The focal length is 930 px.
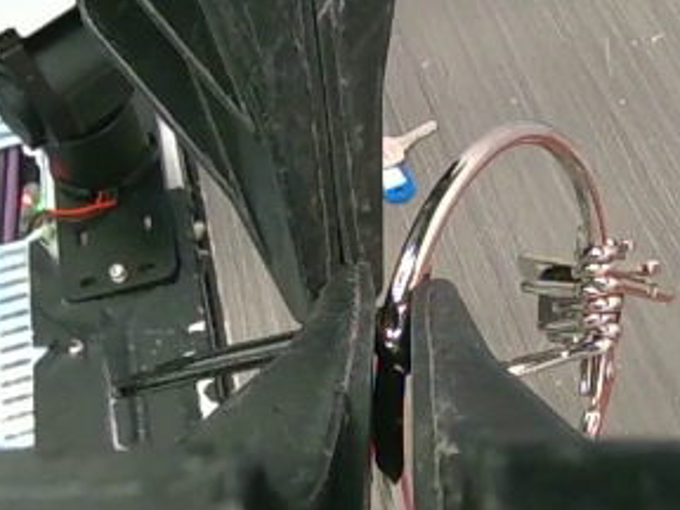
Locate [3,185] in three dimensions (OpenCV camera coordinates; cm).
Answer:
(-21.8, -4.6, 61.7)

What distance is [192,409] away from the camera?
0.527 metres

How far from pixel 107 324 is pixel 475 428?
0.496 m

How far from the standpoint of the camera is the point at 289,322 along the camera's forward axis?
54.9cm

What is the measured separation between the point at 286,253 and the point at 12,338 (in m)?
0.441

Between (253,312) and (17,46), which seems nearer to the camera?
(17,46)

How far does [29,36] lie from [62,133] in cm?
5.8

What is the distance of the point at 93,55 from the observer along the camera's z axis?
495 mm

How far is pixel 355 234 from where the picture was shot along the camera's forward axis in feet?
0.514

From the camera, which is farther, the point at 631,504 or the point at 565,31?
the point at 565,31

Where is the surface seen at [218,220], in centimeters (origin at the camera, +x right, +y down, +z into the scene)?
(-7.5, -2.2, 59.2)

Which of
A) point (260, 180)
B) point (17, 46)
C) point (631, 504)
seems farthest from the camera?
point (17, 46)

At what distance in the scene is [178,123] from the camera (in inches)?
6.89

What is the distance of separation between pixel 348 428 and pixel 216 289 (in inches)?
19.03

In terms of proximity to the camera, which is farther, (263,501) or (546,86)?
(546,86)

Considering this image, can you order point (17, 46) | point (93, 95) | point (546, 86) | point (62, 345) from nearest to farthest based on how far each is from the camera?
point (17, 46), point (93, 95), point (62, 345), point (546, 86)

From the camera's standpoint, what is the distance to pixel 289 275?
0.536 feet

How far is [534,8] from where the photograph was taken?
25.98 inches

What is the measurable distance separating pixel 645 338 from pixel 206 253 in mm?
267

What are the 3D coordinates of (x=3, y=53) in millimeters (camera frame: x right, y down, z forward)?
(-168, -102, 471)

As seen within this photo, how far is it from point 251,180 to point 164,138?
0.467m

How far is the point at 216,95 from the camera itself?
0.169 metres

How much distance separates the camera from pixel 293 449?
0.258 ft
